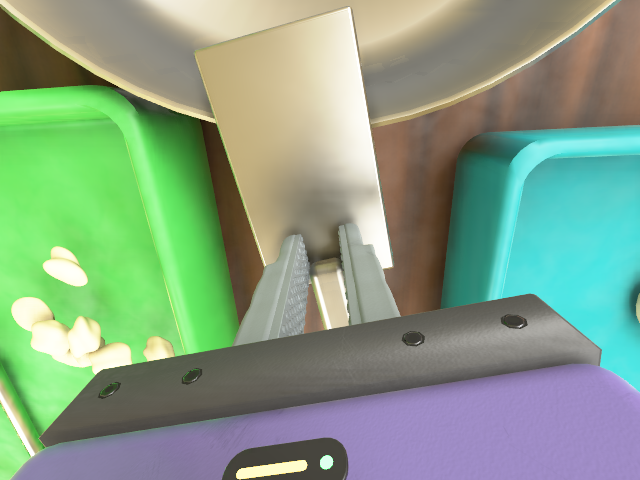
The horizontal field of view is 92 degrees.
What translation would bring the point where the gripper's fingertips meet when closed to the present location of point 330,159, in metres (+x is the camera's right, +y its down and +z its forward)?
(0.003, -0.048, -0.019)

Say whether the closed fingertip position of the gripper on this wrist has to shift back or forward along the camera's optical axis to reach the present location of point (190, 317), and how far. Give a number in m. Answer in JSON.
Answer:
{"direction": "forward", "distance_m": 0.048}

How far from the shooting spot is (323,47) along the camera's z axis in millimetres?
148

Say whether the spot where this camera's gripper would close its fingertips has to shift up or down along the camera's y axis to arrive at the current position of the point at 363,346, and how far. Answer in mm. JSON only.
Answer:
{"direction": "down", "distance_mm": 18}

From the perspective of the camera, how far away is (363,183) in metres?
0.17

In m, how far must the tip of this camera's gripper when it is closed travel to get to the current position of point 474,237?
0.14

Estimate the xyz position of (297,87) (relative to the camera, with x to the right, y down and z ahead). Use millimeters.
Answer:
(-11, -77, 155)

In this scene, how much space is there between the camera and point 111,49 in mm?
173

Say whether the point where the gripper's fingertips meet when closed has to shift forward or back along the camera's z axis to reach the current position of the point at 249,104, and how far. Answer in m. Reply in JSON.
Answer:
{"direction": "back", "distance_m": 0.028}

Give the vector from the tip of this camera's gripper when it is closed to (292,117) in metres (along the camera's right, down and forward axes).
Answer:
(-0.017, -0.068, -0.026)

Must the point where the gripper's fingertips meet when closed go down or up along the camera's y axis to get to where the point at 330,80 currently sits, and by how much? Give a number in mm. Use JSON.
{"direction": "up", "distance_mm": 84}

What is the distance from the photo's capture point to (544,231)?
0.29 meters

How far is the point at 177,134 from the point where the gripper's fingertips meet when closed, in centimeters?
14.0

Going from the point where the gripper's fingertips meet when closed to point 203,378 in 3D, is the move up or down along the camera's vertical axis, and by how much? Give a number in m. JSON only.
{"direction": "down", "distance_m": 0.026}

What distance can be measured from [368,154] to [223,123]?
0.08 m

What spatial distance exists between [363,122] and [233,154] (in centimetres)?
7.1

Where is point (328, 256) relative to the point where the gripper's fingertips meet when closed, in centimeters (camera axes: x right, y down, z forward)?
(0.3, 0.5, 0.2)

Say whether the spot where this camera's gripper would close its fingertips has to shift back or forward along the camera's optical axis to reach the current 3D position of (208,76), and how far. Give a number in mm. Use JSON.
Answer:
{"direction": "back", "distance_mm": 32}

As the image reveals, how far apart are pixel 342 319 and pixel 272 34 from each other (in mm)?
154

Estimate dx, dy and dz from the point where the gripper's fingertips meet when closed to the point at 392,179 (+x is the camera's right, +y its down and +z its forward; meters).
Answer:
(0.066, -0.061, 0.103)
